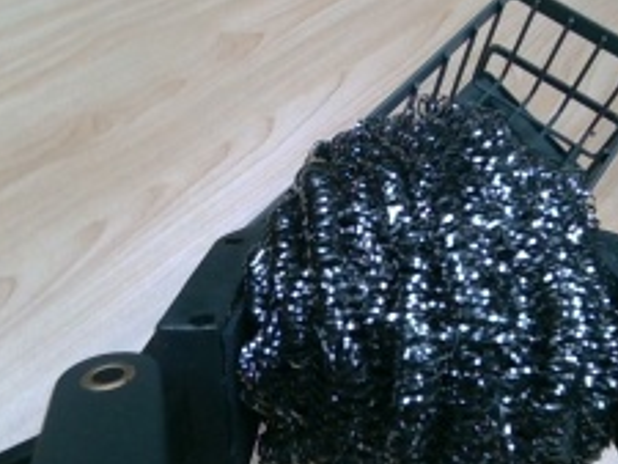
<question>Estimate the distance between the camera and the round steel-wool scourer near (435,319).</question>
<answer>7.2 centimetres.</answer>
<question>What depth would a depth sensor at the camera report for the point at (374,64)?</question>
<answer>40.8 centimetres.</answer>
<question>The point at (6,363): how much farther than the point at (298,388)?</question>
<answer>20.5 centimetres.</answer>
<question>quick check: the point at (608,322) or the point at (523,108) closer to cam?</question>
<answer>The point at (608,322).</answer>
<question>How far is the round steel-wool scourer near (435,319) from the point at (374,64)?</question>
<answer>36.1 centimetres.</answer>
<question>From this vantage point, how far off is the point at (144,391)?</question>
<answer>6.8 centimetres.</answer>
